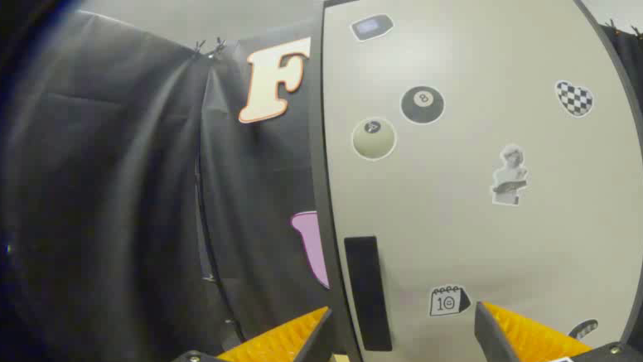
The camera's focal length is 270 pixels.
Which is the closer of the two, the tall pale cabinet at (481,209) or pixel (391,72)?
tall pale cabinet at (481,209)

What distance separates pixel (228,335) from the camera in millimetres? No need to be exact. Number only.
821

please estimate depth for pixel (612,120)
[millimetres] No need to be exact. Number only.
154

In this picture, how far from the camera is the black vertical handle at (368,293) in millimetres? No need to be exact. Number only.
248

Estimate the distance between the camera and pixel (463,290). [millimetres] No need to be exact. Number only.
211

